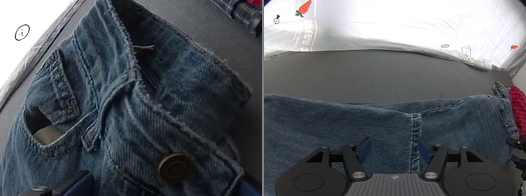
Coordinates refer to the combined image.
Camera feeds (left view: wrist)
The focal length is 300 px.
true width of the brass button seen at (176, 165)	0.015 metres
sensor-to-jeans seen at (136, 113) distance	0.129 metres
